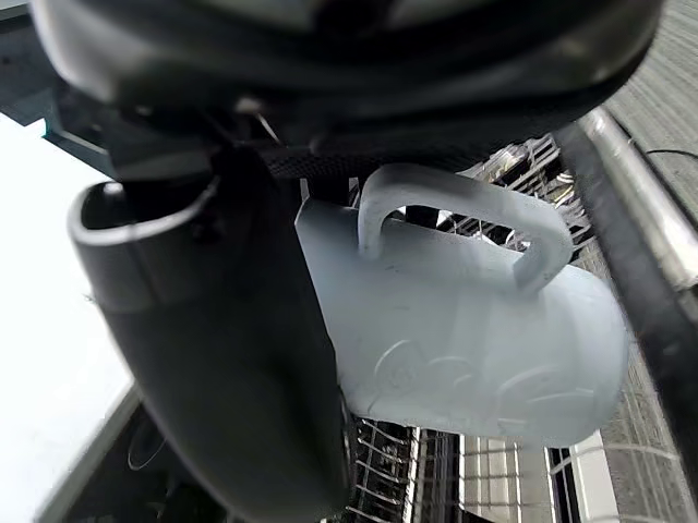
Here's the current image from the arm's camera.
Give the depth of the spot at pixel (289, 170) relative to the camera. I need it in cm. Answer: 8.1 centimeters, roughly.
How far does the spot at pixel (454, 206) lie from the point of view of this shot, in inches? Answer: Looks like 3.0 inches.
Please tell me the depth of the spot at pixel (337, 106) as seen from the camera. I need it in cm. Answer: I'd say 5.1 centimeters.
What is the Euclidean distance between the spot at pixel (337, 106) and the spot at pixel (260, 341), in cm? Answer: I'd say 4.2 centimeters.
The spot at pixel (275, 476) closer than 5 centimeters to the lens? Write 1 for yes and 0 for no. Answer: 0
